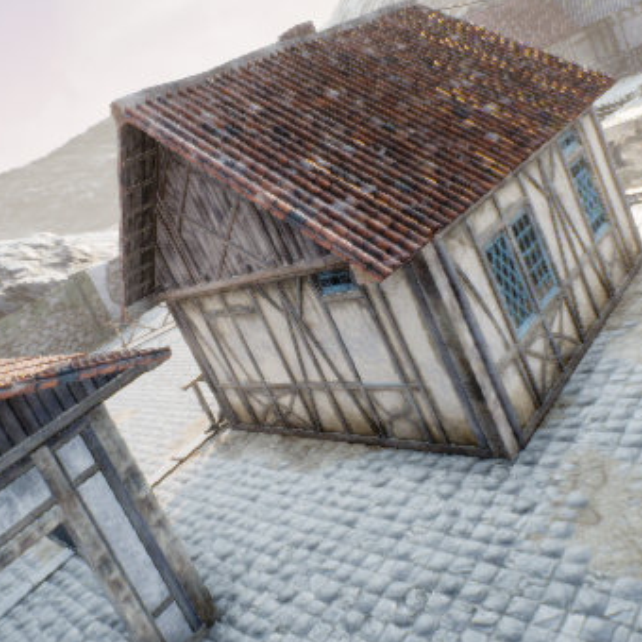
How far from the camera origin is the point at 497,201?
8133 mm

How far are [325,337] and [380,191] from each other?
94.6 inches

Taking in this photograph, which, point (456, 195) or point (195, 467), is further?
point (195, 467)

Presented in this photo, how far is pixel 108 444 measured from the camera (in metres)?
6.51

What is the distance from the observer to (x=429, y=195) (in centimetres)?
750

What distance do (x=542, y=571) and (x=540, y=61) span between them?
895 cm

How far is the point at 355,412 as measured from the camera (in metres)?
9.32

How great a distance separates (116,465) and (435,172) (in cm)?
529

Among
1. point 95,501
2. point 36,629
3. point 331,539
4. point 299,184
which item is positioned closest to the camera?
point 95,501

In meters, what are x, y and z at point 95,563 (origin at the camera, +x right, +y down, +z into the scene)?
(-2.37, 2.49, 6.28)

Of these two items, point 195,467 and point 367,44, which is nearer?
point 367,44

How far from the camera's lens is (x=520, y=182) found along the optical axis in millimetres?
8615

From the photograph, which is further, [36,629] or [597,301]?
[597,301]

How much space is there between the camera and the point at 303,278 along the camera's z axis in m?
8.49

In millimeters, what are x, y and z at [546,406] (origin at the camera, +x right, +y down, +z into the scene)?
(2879, 1065, 8445)

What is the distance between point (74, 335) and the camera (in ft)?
83.6

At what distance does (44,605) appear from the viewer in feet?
29.7

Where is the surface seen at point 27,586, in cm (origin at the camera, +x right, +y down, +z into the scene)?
(-475, 423, 962)

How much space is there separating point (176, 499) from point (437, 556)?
5.06 metres

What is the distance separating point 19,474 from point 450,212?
5490mm

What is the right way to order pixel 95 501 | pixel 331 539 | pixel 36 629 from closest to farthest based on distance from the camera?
1. pixel 95 501
2. pixel 331 539
3. pixel 36 629

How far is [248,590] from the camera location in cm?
761

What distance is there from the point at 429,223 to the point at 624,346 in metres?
3.94
